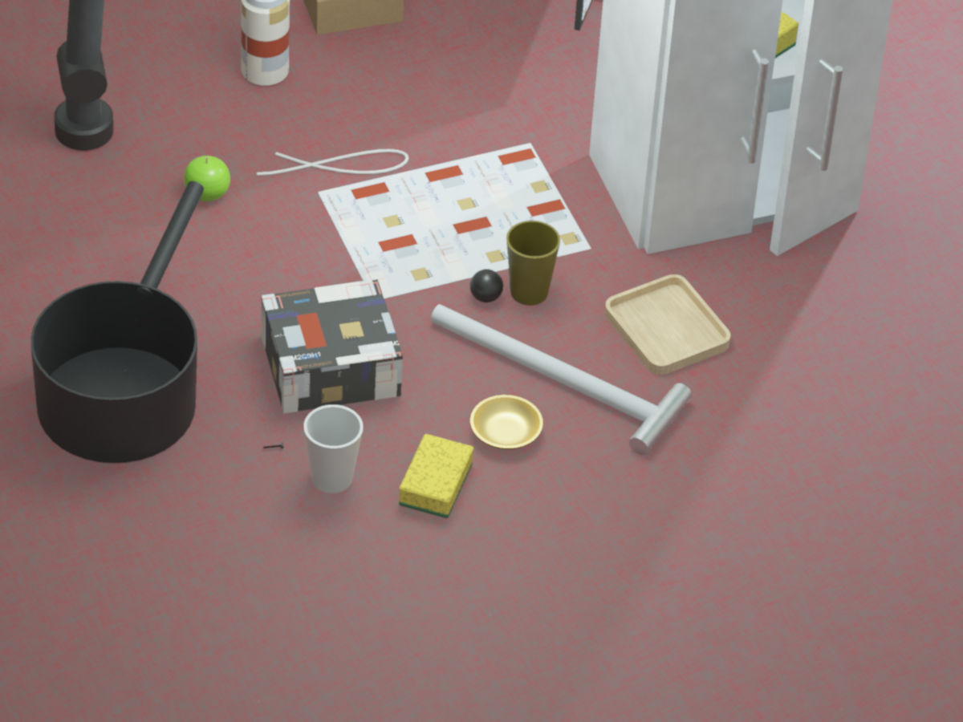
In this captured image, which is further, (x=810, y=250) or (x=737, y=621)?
(x=810, y=250)

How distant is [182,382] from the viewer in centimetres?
450.7

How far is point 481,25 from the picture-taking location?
16.849ft

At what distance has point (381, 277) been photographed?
4.787 m

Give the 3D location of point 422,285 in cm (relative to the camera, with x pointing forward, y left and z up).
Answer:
(477.9, 7.5, 9.5)

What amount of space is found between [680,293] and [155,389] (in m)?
0.724

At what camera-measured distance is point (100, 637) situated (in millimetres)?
4354

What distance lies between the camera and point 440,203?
4.886 meters

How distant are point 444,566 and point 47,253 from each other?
0.718 m

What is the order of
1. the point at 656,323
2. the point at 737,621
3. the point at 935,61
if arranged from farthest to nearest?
1. the point at 935,61
2. the point at 656,323
3. the point at 737,621

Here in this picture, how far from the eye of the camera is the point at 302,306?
4642mm

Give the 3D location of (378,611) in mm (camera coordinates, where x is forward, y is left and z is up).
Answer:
(4401, 120, -293)

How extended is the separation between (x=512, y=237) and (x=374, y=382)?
0.275 meters

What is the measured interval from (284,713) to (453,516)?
363 millimetres

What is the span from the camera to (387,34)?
201.28 inches

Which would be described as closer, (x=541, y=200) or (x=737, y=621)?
(x=737, y=621)

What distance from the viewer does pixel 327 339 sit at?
460.4 cm
